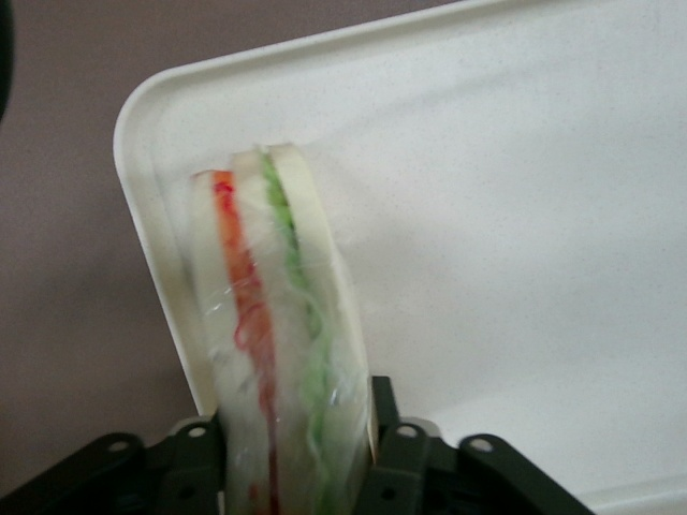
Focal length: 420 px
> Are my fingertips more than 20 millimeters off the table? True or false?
true
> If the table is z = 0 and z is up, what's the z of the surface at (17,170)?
0 millimeters
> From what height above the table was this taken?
190 millimeters
